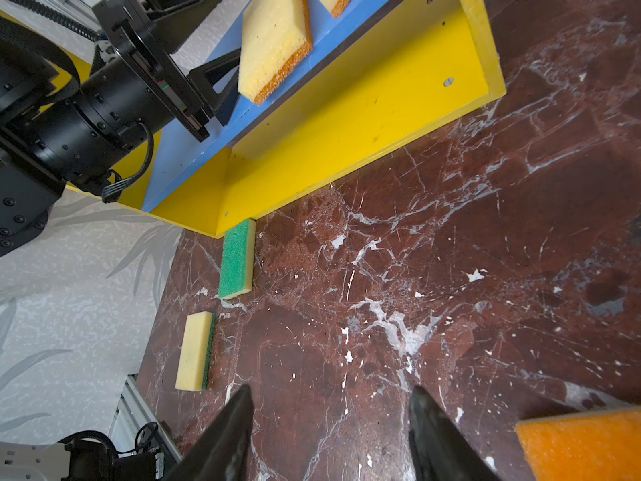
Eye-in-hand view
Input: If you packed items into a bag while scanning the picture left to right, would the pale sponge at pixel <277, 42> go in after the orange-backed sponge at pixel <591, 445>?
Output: No.
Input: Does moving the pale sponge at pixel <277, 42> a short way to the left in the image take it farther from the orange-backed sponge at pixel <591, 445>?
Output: Yes.
